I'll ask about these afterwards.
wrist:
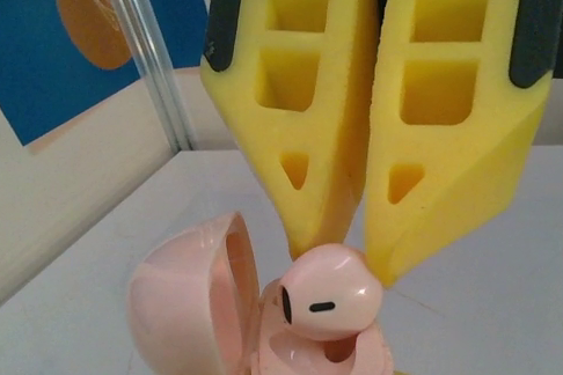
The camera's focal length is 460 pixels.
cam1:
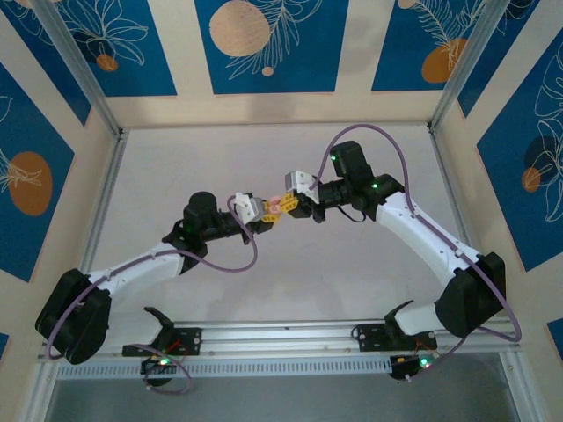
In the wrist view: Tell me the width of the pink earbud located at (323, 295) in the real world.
0.014 meters
